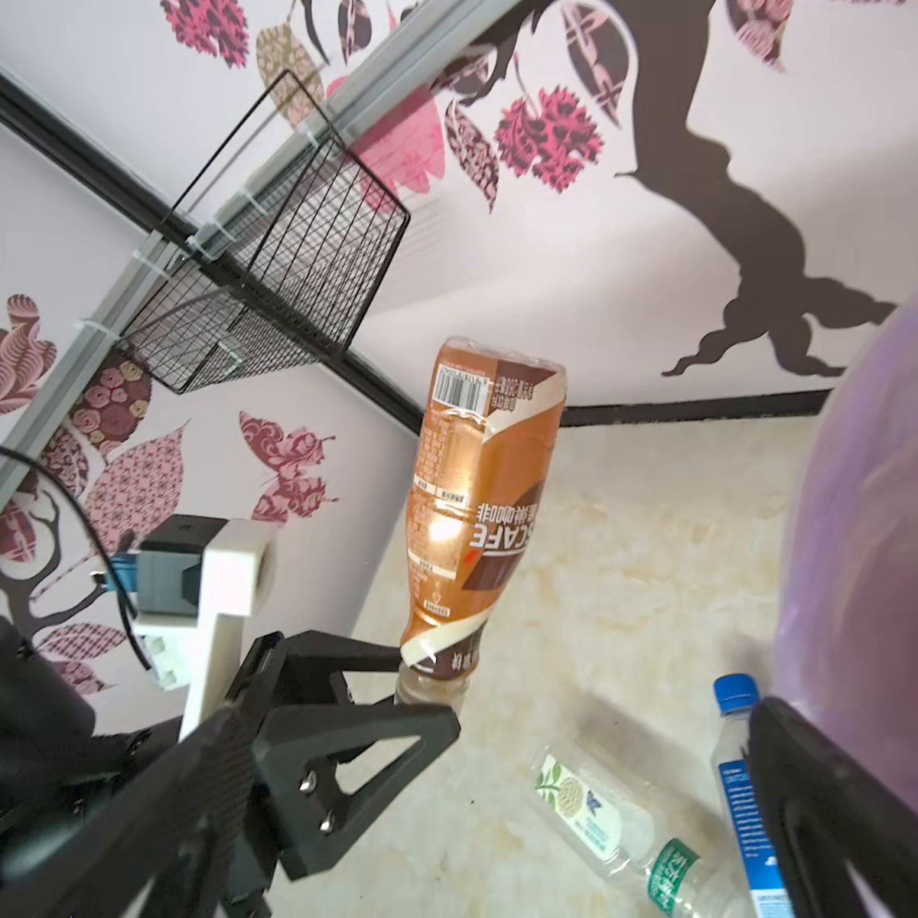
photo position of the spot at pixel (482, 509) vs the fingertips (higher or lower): higher
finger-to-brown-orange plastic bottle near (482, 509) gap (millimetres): 105
